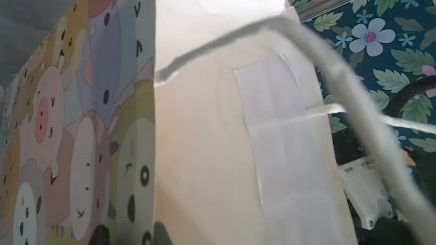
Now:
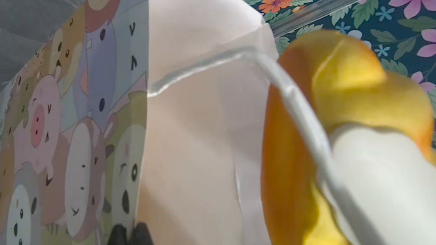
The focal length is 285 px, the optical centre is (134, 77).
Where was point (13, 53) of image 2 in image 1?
[22, 44]
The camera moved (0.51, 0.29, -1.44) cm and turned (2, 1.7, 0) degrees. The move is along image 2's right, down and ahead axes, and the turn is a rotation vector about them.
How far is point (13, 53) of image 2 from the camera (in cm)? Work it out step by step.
Same point in image 1: (22, 44)
Lens distortion: small
Without the rotation = (22, 44) rotated by (-2, -1.7, 0) degrees = (13, 54)
Parallax in y = 54 - 53 = 1 px, too small to triangulate
Estimated depth ~ 36.3 cm
